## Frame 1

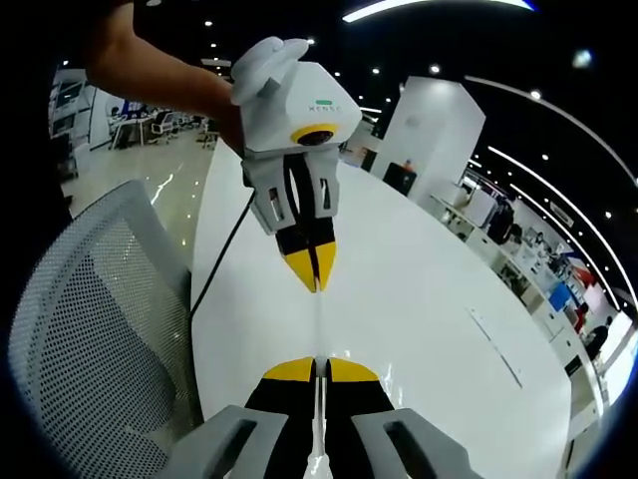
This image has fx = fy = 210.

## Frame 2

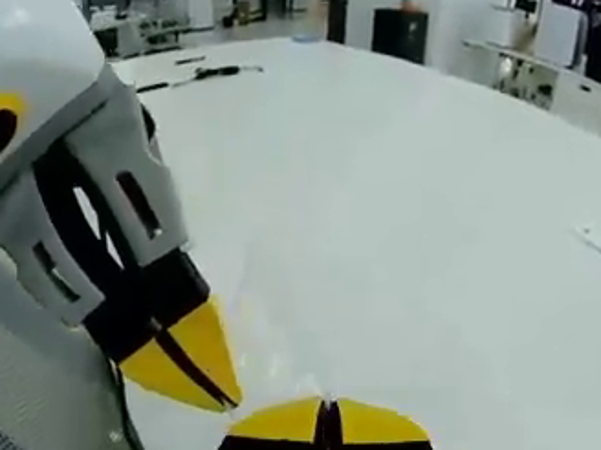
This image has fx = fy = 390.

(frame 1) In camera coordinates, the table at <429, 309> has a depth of 15.4 inches.
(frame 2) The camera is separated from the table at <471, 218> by 19.3 inches.
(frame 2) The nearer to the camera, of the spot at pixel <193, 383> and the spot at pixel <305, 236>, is the spot at pixel <193, 383>.
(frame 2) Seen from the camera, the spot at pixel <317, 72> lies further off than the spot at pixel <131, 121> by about 39.7 inches.
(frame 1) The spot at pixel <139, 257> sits 7.1 inches from the camera.
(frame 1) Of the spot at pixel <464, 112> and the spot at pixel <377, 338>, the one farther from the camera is the spot at pixel <464, 112>.
